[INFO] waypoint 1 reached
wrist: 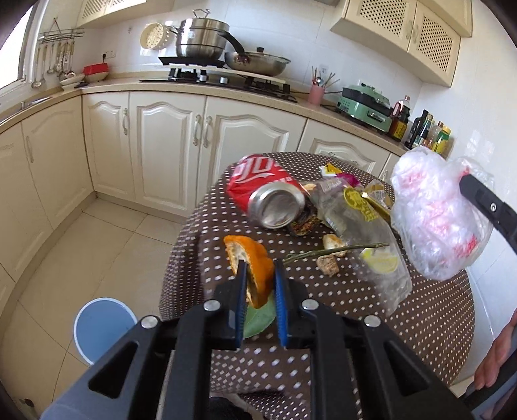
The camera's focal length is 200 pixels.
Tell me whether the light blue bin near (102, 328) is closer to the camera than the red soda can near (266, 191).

No

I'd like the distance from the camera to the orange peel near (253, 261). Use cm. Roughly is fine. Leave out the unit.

11

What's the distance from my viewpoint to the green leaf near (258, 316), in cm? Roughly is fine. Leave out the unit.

12

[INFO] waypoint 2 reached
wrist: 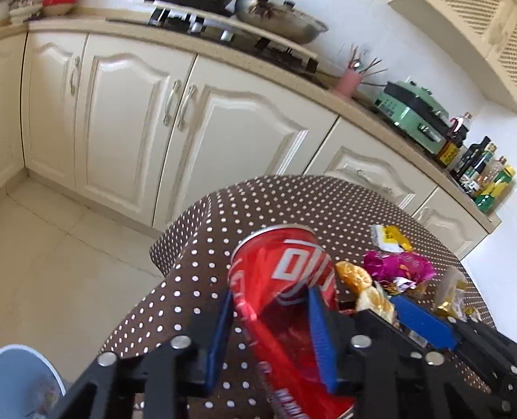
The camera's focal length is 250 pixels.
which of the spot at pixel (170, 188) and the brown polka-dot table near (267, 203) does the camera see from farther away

spot at pixel (170, 188)

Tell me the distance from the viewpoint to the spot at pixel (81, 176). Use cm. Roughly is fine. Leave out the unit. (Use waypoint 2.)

82

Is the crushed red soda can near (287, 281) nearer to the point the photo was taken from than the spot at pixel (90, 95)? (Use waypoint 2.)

Yes

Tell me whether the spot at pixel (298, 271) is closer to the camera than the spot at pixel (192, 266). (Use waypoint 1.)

Yes

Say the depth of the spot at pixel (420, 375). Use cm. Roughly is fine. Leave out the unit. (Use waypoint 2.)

5

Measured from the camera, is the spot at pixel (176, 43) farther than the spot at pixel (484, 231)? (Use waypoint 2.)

No

